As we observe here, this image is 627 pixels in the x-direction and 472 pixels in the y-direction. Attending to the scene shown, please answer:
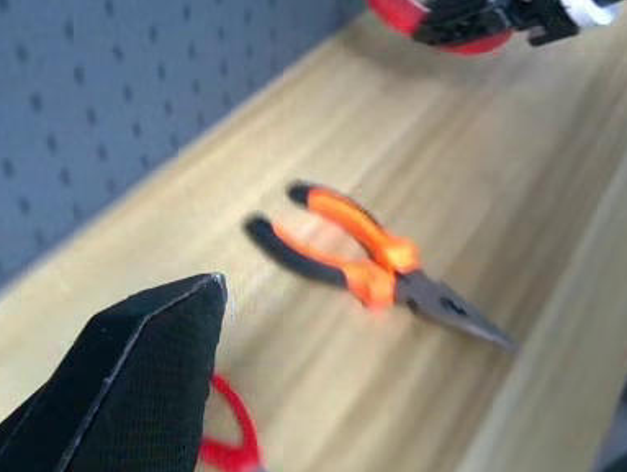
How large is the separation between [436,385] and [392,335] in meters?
0.035

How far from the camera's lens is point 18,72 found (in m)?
0.284

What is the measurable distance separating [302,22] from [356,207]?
15.8 centimetres

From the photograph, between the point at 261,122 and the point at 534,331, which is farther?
the point at 261,122

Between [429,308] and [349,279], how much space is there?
4.4 cm

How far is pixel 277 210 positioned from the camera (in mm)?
382

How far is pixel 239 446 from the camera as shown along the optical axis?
11.18 inches

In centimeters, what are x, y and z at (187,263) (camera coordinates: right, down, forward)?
(-6.7, 1.5, 35.8)

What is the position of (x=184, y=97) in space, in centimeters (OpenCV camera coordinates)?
(-7.4, -8.0, 38.2)

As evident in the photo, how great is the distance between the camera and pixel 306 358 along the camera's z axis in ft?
1.066

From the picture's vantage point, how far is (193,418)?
92mm

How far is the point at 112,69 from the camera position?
326 millimetres

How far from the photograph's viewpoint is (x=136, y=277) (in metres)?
0.351

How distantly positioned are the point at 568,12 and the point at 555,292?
6.08 inches

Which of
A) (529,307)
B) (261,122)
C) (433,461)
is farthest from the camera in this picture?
(261,122)

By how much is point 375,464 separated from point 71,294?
176 millimetres

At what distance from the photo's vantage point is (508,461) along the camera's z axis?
11.60 inches

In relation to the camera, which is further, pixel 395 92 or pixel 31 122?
pixel 395 92

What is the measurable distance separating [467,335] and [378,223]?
0.253ft

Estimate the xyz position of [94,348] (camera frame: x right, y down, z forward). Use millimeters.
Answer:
(-25, 13, 76)

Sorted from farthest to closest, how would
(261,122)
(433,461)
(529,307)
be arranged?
1. (261,122)
2. (529,307)
3. (433,461)

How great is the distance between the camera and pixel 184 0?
34.3cm
